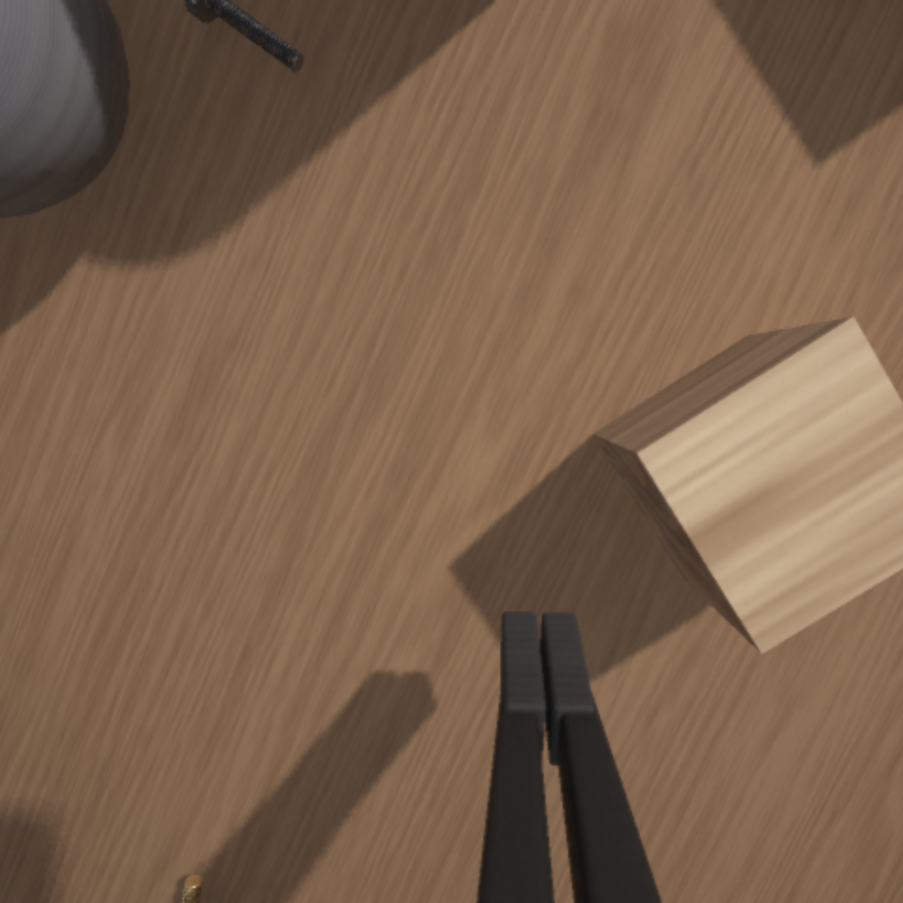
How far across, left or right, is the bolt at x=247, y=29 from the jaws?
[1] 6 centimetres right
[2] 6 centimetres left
2
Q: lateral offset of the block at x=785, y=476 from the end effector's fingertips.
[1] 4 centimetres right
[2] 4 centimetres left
1
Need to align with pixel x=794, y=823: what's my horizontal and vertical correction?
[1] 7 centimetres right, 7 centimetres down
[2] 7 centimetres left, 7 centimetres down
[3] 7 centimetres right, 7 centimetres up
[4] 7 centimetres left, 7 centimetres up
1
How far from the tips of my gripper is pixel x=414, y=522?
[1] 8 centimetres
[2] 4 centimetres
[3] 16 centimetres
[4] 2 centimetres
2
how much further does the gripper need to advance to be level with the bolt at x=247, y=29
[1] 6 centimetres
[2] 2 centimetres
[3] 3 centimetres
1
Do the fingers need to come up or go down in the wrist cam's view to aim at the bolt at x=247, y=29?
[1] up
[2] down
1
